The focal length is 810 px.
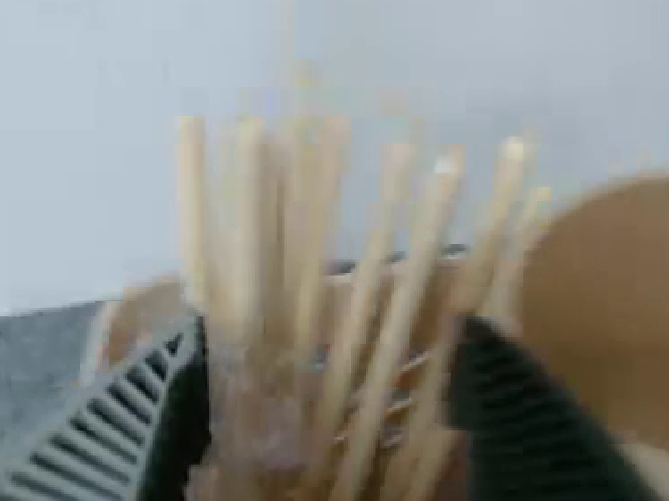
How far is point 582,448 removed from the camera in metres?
0.099

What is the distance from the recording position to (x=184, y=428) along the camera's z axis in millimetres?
112

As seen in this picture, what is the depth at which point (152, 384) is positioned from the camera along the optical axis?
0.354 feet

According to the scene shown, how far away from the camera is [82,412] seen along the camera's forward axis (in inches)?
3.93

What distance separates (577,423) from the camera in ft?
0.338
